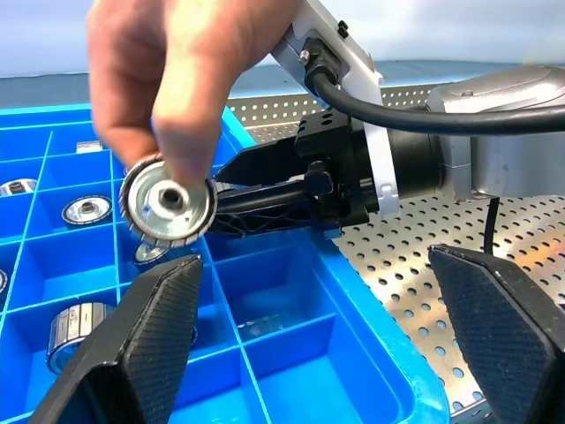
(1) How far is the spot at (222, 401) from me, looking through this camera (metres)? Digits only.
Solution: 0.184
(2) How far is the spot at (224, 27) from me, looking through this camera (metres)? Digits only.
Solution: 0.108
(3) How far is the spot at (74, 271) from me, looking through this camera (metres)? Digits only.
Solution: 0.243
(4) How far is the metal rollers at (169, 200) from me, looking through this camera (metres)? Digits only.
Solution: 0.139
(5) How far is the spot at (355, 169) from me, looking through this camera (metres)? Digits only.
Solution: 0.161
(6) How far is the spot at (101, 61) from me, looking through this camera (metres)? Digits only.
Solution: 0.132
